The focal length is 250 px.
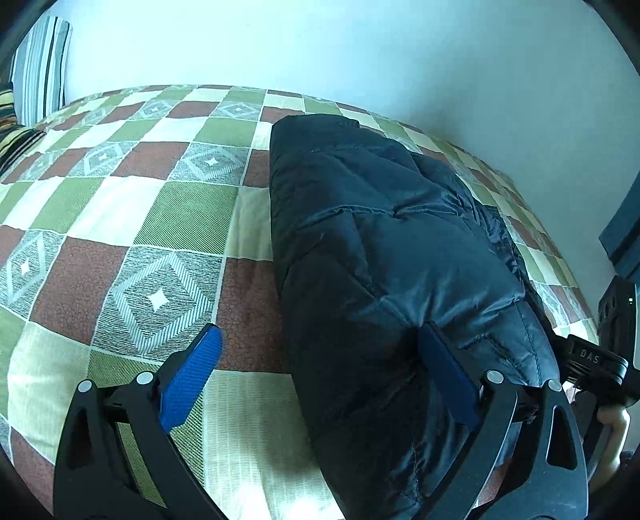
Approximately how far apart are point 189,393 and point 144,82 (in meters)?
0.91

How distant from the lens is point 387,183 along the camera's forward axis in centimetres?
17.5

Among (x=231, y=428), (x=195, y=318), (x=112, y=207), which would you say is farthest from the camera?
(x=112, y=207)

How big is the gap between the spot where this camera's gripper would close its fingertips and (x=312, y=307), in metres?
0.01

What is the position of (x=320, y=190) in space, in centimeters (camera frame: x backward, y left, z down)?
(-16.3, 0.0, -4.6)

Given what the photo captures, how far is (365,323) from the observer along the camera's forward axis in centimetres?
11.1

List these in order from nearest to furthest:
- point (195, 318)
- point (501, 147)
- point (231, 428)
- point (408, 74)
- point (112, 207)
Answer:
point (231, 428)
point (195, 318)
point (112, 207)
point (408, 74)
point (501, 147)

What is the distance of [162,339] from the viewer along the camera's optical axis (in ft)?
0.47

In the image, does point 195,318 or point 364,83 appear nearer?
point 195,318

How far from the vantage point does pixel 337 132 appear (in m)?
0.22

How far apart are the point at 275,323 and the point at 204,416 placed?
0.09 meters

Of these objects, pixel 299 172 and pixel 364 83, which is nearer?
pixel 299 172

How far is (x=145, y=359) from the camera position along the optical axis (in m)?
0.13

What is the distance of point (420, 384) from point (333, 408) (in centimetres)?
4.2

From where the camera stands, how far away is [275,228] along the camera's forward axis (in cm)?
17.6

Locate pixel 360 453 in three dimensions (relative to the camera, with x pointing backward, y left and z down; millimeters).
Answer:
(-84, -18, 87)

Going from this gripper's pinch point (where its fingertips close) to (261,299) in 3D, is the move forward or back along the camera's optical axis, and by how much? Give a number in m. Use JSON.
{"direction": "forward", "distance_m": 0.062}

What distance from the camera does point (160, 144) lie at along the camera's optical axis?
29.6 centimetres

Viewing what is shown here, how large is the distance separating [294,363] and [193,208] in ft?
0.65

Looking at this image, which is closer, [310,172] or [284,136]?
[310,172]

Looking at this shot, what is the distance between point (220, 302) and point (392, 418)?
148 millimetres

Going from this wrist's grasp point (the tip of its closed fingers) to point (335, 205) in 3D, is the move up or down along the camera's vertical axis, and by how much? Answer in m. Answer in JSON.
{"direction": "up", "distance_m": 0.069}

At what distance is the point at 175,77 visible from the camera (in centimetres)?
50.5

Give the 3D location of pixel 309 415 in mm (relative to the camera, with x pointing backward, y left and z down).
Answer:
(-112, 6, 84)

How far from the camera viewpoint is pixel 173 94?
441 mm

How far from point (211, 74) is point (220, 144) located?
457mm

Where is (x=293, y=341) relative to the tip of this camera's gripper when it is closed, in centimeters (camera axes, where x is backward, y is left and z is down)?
(-0.2, 1.5, 1.1)
